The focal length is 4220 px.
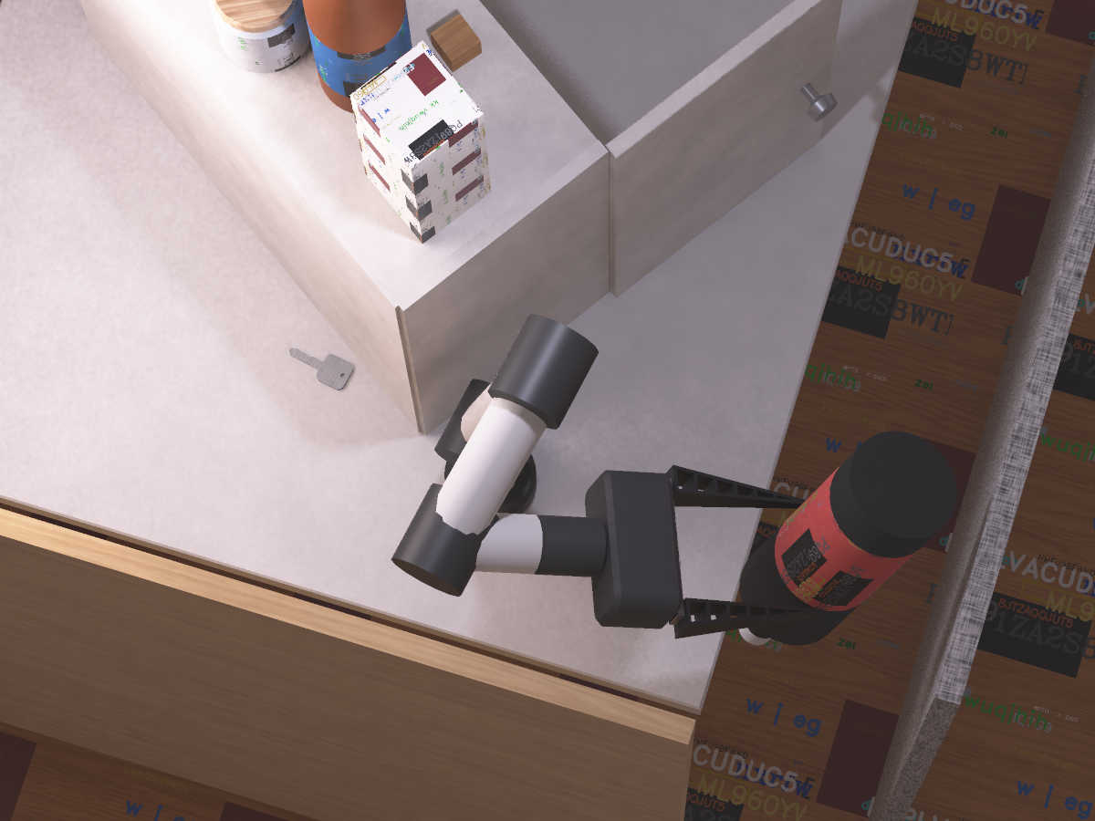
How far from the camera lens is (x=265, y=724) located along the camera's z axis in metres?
3.831

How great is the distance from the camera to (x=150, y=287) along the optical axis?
371.3 cm

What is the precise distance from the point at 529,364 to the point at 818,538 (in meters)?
0.273

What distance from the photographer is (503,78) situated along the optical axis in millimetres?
3311

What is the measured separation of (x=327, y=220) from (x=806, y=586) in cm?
46.9

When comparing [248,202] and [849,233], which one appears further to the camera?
[849,233]

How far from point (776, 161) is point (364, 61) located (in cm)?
61.0

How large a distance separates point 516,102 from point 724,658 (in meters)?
1.261

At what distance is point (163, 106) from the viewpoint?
3.665 meters

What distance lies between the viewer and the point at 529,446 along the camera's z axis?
3176mm

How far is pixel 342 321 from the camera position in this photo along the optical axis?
3.609m

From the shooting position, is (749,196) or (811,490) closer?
(749,196)

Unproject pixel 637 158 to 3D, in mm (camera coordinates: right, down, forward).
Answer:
(71, -200, 3341)

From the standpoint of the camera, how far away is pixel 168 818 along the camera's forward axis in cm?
441.3

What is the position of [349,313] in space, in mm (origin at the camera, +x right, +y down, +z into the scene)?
(-166, -81, 3533)

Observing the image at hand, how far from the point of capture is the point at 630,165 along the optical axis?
3.346m

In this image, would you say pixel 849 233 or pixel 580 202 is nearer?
pixel 580 202

